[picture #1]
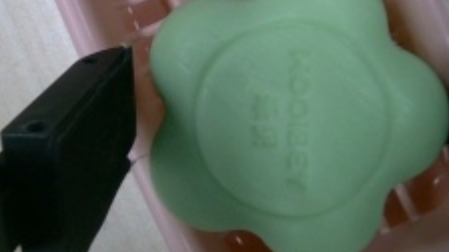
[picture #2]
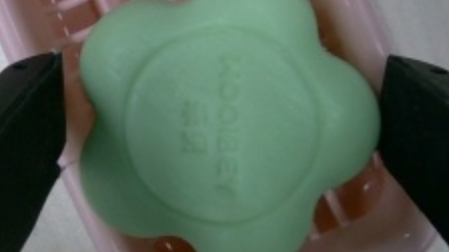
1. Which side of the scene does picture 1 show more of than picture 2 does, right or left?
left
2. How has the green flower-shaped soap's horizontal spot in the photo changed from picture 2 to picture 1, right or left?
right
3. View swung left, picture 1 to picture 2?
no
